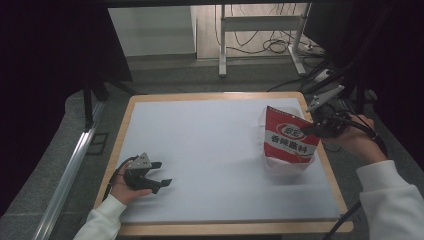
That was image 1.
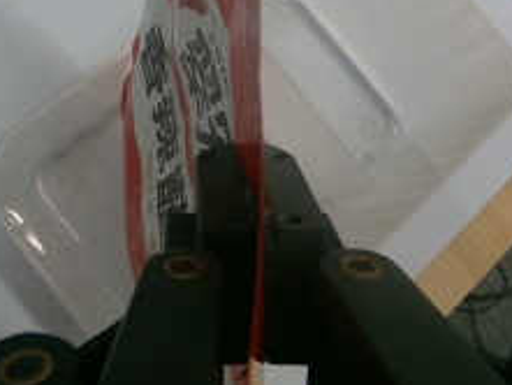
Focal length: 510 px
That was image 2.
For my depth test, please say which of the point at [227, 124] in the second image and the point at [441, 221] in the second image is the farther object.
The point at [441, 221] in the second image is more distant.
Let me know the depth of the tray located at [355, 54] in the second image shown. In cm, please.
34.6 centimeters, roughly.
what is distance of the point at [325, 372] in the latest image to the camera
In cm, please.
Estimated at 7.3 centimeters.
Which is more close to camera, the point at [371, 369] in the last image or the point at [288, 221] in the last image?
Should be the point at [371, 369] in the last image.
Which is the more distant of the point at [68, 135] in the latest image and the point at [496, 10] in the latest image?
It would be the point at [496, 10] in the latest image.
